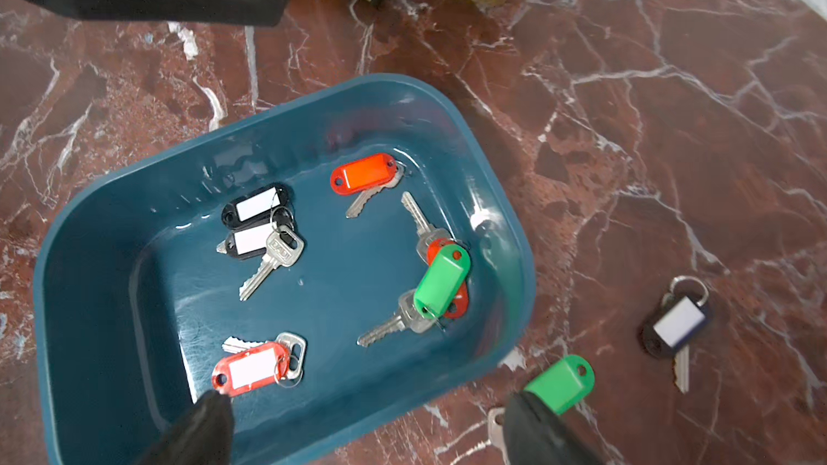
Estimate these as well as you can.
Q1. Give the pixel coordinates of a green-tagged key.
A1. (561, 383)

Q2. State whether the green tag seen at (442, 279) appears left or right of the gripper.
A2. right

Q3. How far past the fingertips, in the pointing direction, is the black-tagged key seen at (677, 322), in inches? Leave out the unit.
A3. 4.4

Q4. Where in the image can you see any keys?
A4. (270, 256)

